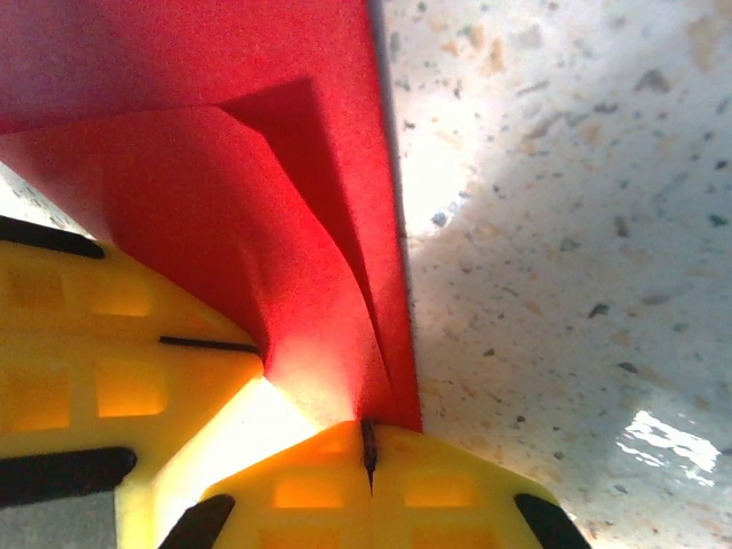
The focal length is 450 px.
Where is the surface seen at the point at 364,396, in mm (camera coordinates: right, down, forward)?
(-1, 22, 84)

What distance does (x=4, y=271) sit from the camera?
67 mm

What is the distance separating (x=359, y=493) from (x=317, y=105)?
2.06 inches

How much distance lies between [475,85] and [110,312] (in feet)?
0.22

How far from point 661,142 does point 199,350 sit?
75 mm

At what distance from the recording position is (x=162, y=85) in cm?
6.4

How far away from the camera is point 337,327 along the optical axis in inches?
2.98

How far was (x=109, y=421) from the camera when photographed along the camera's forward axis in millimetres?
61

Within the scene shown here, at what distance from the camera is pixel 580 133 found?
0.143 feet

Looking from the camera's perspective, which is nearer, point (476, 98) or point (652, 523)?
point (476, 98)

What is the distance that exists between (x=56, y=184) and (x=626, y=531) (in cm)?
12.7

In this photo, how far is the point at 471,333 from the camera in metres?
0.07

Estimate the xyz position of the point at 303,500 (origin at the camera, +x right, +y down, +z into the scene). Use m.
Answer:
(-0.010, 0.033, 0.067)

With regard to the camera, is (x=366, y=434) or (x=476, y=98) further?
(x=366, y=434)

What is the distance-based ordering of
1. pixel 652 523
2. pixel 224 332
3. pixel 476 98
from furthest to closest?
pixel 224 332 → pixel 652 523 → pixel 476 98

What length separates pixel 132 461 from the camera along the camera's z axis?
2.33 inches

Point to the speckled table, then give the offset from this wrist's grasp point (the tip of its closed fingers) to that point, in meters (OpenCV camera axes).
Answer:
[572,229], offset (0.021, -0.040, -0.044)

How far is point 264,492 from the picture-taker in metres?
0.06
